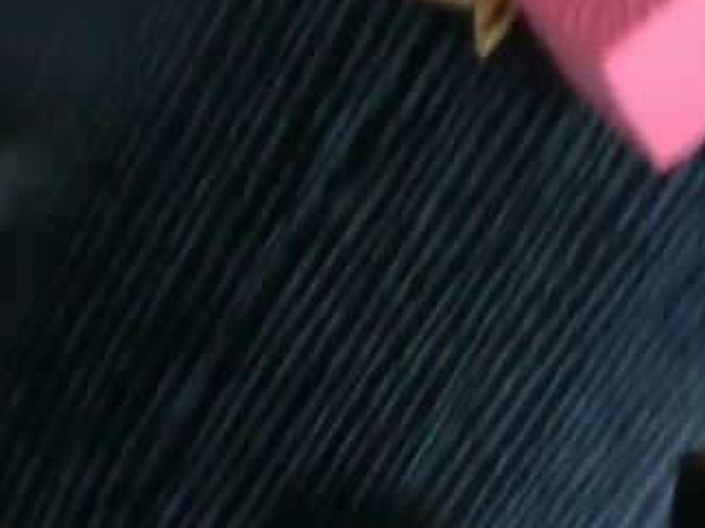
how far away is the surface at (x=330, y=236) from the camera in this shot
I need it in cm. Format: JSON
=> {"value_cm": 27.8}
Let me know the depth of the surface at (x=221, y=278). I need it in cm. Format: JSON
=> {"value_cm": 27.9}
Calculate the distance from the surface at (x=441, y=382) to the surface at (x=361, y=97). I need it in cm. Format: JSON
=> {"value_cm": 6.3}
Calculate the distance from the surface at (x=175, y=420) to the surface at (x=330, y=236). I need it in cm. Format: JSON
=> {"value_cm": 5.2}
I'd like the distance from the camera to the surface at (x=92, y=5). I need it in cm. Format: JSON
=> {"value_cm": 27.2}
